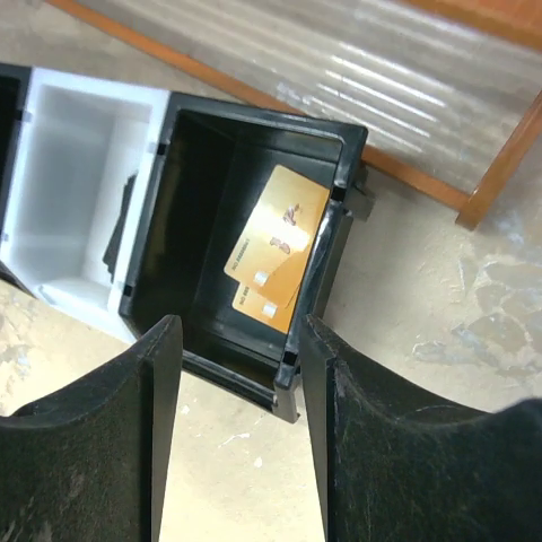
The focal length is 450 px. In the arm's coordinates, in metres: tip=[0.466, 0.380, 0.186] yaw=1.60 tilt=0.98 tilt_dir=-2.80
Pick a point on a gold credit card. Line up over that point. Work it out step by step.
Gold credit card: at (269, 259)
Going straight down, the gripper lands at: (345, 303)
Gap right in the image: about -0.051 m
Gap up in the image: about 0.032 m
Image right, in the arm's axes = (cos(yaw), sin(yaw)) = (cos(1.60), sin(1.60)) = (-0.029, 1.000)
Image up, in the arm's axes = (-sin(yaw), cos(yaw)) = (-1.000, -0.029)
Move = gap right * image right + gap up * image up = -0.051 * (-0.029, 1.000) + 0.032 * (-1.000, -0.029) = (-0.031, -0.052) m
New position = tip + move = (0.466, 0.380) + (-0.031, -0.052) = (0.435, 0.328) m
Length of the move = sqrt((-0.031)^2 + (-0.052)^2) = 0.061 m
Already lined up (within 0.02 m)? 0.061 >= 0.02, so no
